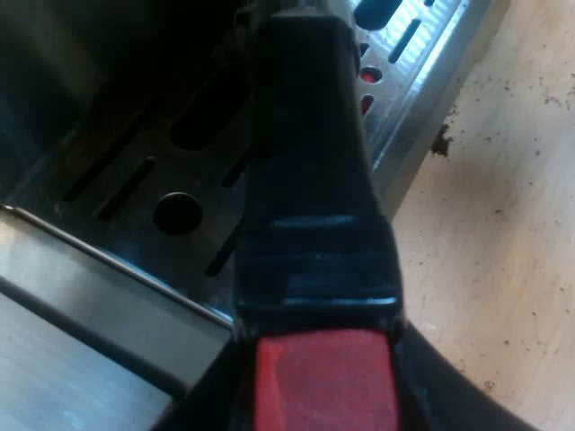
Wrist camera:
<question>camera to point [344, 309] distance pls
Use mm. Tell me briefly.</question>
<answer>I'd say 81 millimetres.</answer>
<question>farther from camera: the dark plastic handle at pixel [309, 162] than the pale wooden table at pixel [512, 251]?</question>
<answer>No</answer>
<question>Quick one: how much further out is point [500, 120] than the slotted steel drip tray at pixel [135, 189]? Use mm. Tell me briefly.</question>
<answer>I'd say 111 millimetres.</answer>
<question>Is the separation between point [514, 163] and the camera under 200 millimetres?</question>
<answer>No</answer>
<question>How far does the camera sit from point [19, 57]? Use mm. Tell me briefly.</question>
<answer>Maybe 182 millimetres.</answer>
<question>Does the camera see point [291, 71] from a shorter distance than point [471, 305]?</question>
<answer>Yes</answer>
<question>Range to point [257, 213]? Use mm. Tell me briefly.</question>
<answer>Close to 91 millimetres.</answer>
